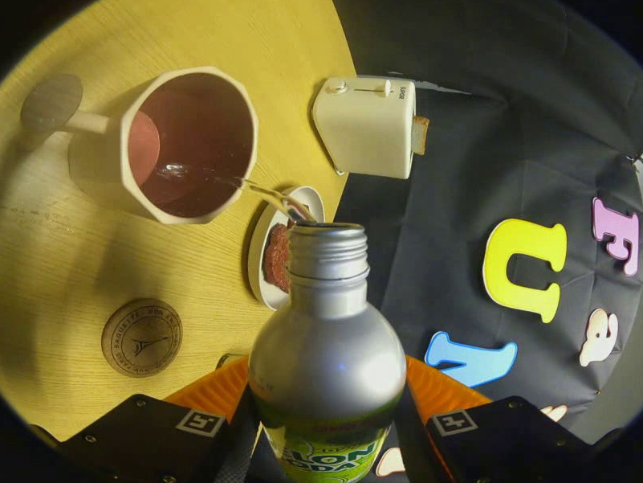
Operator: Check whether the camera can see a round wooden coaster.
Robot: Yep.
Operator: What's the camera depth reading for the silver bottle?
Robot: 8.0 cm.
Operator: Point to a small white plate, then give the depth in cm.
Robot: 258,253, 29.2 cm
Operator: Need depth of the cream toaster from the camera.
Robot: 36.7 cm.
